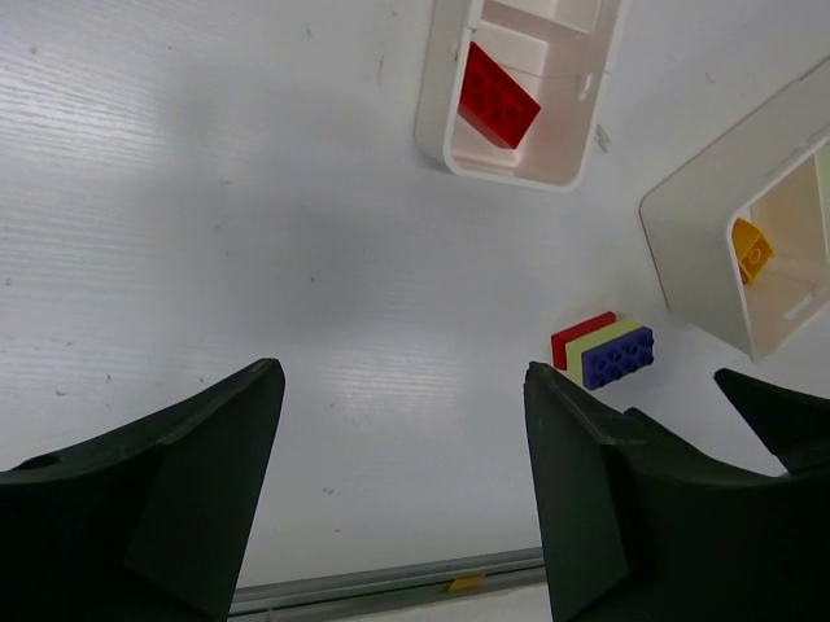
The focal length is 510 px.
Of the two objects the lime green lego at (624, 327) and the red lego at (497, 106), the closer one to the fingertips is the red lego.
From the narrow white container at (554, 46), the jaws are off to the left as seen in the photo.
Vertical direction of the lime green lego at (624, 327) from the narrow white container at (554, 46) in the frame: down
